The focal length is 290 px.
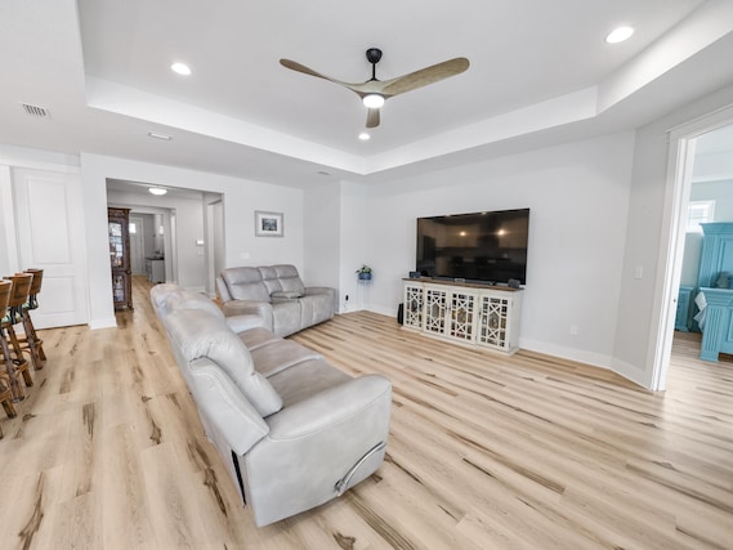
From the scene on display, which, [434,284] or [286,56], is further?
[434,284]

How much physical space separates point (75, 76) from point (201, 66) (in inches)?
33.9

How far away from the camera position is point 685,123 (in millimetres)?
2346

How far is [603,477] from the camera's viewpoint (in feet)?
5.39

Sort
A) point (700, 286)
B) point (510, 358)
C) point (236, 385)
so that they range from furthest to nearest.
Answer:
1. point (700, 286)
2. point (510, 358)
3. point (236, 385)

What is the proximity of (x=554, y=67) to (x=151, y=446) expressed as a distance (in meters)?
4.04

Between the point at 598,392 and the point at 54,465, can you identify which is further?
the point at 598,392

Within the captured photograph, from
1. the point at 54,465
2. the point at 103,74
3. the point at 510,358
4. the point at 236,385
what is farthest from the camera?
the point at 510,358

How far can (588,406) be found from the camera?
2370 mm

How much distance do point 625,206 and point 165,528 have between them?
4.33m

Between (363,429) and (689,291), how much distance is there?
18.4 ft

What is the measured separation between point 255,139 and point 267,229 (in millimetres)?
2479

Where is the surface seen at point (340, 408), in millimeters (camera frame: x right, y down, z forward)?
(-114, 608, 1333)

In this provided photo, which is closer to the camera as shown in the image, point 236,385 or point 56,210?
point 236,385

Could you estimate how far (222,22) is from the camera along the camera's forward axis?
1.97 meters

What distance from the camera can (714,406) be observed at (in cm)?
236

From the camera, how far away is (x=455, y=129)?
3586 mm

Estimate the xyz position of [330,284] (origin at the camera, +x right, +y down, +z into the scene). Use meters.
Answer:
(-0.69, 0.18, 5.72)

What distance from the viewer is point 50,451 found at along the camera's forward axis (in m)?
1.85

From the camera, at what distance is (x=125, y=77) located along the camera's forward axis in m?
2.64

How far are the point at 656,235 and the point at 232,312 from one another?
15.3 feet

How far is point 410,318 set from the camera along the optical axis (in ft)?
14.9

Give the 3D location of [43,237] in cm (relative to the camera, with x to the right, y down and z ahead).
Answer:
(-447, -51, 419)
